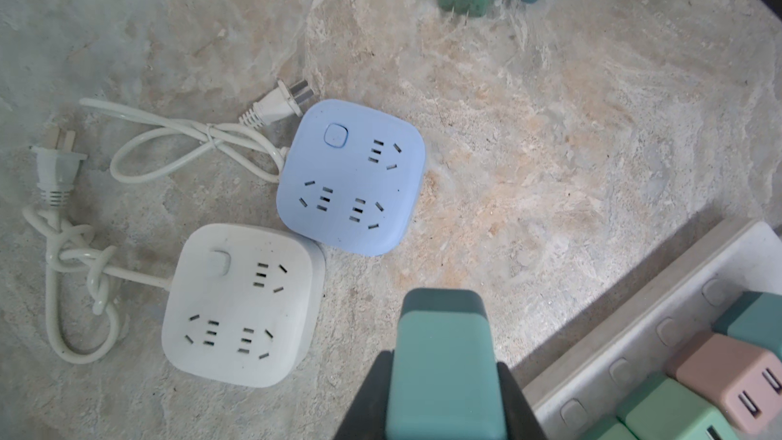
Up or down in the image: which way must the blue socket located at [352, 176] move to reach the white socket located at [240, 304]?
Down.
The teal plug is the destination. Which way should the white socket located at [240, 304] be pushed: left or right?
Right.
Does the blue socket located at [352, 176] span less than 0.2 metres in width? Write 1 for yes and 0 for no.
1
